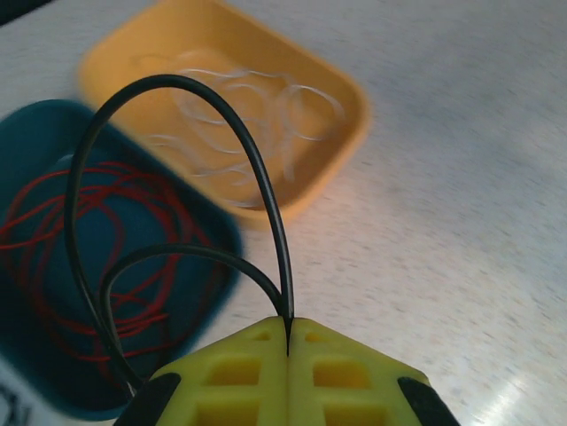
Pixel column 338, row 318 has a depth from the camera of 29cm.
The distance between the lens and pixel column 163, row 64 is 37cm.
The estimated depth of pixel column 278, row 388 from the camera is 6cm.
The z-distance from the camera to pixel column 439, row 190 is 33cm.
Of pixel column 131, row 353 and pixel column 188, row 147, the more remote from the camera is pixel column 188, row 147.
The distance of pixel column 516, row 80 from pixel column 338, row 318 is about 33cm.
The distance separating pixel column 163, row 64 and pixel column 188, row 147 is roughly 11cm.
Relative to the camera, pixel column 516, row 80 sits at a depth of 38cm.
